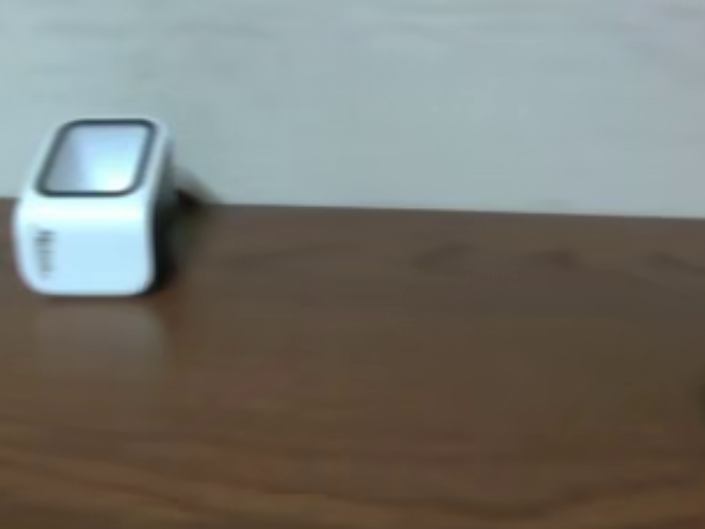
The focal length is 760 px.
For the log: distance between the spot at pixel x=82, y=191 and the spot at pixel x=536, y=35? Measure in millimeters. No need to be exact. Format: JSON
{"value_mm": 331}

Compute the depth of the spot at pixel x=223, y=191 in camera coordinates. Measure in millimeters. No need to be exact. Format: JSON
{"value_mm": 624}

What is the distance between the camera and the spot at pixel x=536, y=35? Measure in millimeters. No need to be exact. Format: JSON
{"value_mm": 549}

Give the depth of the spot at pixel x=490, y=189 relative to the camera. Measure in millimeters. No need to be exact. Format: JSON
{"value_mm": 603}

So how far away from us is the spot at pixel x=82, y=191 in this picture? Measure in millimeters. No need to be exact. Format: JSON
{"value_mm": 475}

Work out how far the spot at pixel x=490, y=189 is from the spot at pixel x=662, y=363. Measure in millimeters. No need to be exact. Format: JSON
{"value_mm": 221}

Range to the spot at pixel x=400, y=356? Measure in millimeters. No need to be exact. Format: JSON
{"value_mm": 430}

